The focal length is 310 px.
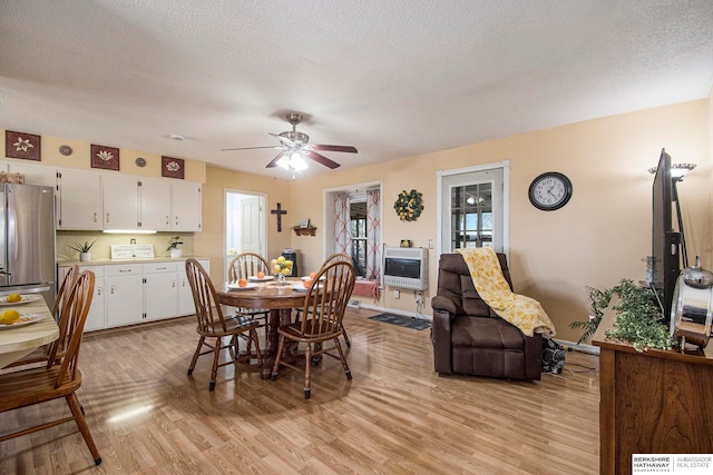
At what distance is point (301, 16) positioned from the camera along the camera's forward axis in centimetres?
178

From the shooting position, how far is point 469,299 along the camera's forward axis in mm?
3180

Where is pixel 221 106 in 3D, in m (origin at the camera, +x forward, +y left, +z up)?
(2.92, 1.26, 1.23)

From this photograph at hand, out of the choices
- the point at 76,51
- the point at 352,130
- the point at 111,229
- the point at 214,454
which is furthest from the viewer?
the point at 111,229

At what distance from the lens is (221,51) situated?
2090 millimetres

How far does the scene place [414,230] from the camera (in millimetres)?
4754

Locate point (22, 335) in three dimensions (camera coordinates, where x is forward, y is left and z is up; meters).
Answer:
(1.35, 1.43, -0.42)

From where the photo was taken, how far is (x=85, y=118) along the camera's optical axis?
127 inches

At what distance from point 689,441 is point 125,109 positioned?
4.33 meters

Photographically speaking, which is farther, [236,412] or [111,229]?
[111,229]

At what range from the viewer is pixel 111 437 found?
1889 mm

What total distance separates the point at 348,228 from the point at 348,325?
2.22m

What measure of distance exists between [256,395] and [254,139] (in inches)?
113

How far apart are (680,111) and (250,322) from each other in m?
4.33

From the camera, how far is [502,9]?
1716 mm

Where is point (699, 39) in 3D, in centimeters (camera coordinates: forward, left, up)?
(195, -213, 123)

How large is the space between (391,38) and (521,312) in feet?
7.73

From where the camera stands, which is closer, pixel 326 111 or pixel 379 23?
pixel 379 23

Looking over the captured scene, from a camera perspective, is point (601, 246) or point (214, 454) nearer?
point (214, 454)

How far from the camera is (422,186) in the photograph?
4.65m

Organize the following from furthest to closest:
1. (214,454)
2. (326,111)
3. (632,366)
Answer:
(326,111), (214,454), (632,366)

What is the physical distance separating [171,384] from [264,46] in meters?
2.67

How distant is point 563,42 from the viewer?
200 cm
